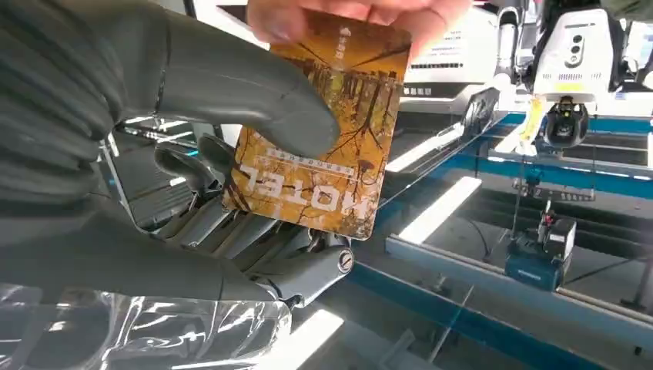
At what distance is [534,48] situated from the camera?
60.99 inches

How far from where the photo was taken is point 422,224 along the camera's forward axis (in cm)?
269.1

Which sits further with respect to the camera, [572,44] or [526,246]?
[526,246]

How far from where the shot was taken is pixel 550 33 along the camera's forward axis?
1.432m

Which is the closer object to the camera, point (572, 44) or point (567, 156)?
point (572, 44)

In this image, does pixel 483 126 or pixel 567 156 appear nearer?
pixel 567 156

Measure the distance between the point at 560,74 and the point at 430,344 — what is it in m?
1.596

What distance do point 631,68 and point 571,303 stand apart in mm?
1147

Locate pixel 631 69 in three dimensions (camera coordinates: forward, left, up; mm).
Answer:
(1402, -1293, 501)

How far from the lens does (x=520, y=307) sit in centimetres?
193.3

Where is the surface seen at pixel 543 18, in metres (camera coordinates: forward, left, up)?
(1.489, -0.976, 0.764)

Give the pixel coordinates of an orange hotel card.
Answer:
(331, 154)

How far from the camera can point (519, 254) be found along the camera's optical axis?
1.801 m

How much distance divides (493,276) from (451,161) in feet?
7.836

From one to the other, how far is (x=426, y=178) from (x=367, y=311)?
1.953 metres

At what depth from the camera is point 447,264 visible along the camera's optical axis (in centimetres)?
225.8

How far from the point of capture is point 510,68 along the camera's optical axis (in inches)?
63.74

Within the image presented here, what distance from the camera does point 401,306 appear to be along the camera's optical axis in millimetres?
2289
